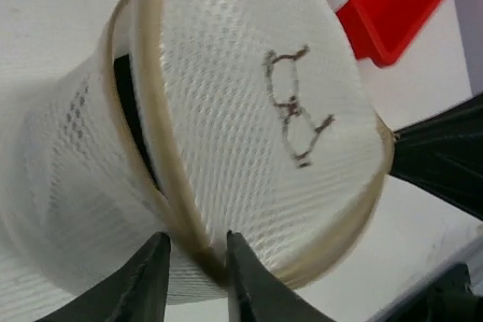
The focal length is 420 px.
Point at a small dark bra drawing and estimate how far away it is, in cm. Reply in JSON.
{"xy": [289, 109], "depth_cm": 17.9}
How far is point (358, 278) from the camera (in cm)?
48.8
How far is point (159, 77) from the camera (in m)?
0.132
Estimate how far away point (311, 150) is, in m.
0.185
